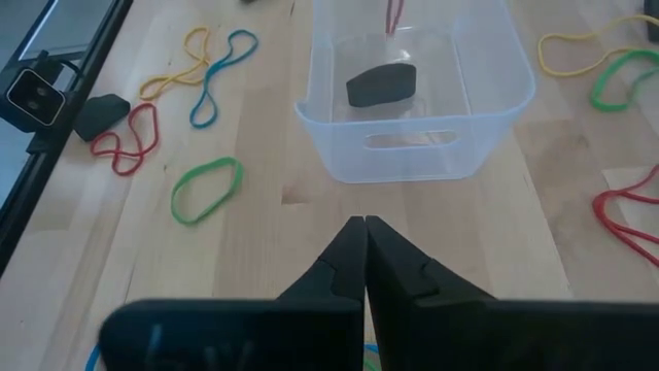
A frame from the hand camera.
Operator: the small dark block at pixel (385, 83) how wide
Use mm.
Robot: about 32mm
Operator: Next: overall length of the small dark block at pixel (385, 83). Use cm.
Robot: about 5.8cm
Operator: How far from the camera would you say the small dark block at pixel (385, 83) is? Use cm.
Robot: about 28.0cm
